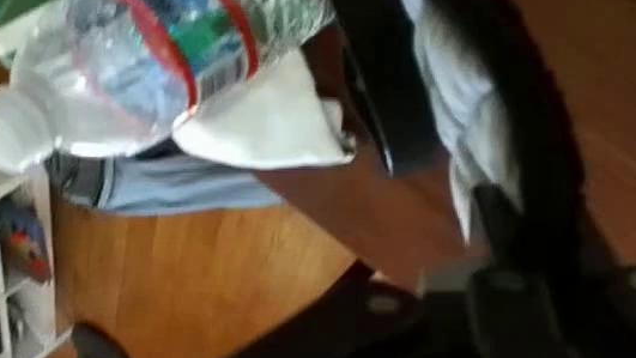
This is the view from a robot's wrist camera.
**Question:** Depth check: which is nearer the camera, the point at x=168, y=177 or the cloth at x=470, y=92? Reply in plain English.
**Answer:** In the comparison between the point at x=168, y=177 and the cloth at x=470, y=92, the closer to the camera is the cloth at x=470, y=92.

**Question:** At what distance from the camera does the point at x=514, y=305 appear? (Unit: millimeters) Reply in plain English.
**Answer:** In camera coordinates, the point at x=514, y=305 has a depth of 119 mm.

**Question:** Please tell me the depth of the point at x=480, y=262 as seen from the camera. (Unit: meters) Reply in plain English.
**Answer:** The estimated depth of the point at x=480, y=262 from the camera is 0.14 m.

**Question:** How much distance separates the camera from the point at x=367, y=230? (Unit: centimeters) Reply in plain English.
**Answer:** From where the picture was taken, the point at x=367, y=230 is about 53 cm away.

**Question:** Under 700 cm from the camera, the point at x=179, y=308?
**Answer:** yes

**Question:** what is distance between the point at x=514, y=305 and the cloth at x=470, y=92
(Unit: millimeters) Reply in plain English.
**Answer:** The point at x=514, y=305 and the cloth at x=470, y=92 are 56 mm apart.

